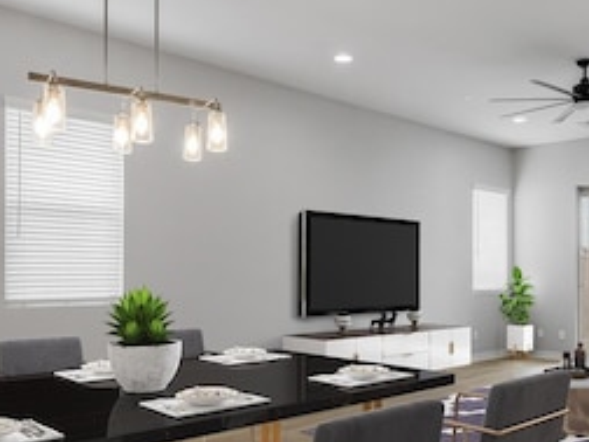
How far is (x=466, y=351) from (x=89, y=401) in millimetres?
5996

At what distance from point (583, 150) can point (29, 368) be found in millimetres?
7250

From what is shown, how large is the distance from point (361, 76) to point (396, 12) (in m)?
1.47

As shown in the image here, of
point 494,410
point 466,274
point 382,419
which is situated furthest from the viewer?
point 466,274

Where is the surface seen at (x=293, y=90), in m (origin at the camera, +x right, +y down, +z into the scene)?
(0.01, -1.20, 6.54)

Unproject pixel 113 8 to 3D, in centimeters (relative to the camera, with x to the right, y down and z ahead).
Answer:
(-118, -139, 474)

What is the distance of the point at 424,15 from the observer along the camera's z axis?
4.68 meters

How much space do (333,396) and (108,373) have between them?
100cm

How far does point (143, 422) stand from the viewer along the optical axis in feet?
6.40

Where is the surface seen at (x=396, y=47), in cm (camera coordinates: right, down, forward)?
(80, -132, 536)

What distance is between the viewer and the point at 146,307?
2393mm

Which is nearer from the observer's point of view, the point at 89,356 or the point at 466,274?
the point at 89,356

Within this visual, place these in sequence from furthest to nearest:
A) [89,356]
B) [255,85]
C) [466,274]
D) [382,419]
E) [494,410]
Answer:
[466,274]
[255,85]
[89,356]
[494,410]
[382,419]

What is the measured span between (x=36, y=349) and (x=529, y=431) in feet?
7.46

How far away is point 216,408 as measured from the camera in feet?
6.84

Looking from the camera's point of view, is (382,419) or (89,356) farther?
(89,356)

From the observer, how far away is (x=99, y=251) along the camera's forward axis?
16.8 feet

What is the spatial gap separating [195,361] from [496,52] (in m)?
3.55

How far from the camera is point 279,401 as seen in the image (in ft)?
7.25

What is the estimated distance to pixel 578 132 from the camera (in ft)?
26.6

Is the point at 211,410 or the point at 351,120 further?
the point at 351,120

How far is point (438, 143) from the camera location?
8.06 m

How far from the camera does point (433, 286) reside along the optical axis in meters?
7.80
